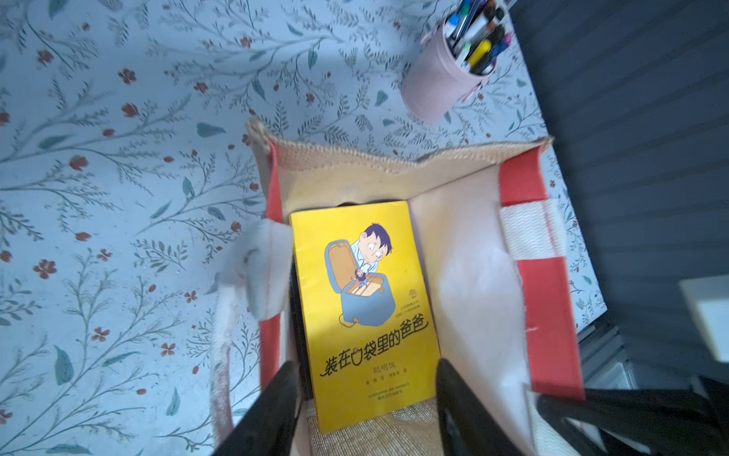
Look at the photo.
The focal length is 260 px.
Measure how far the canvas bag at x=482, y=208 is from the gripper's fingertips.
A: 6.6in
B: 3.3in
C: 1.7in
Answer:
A
In 3D, how far are the fingertips from the pink pen cup?
A: 23.9in
B: 15.0in
Answer:
B
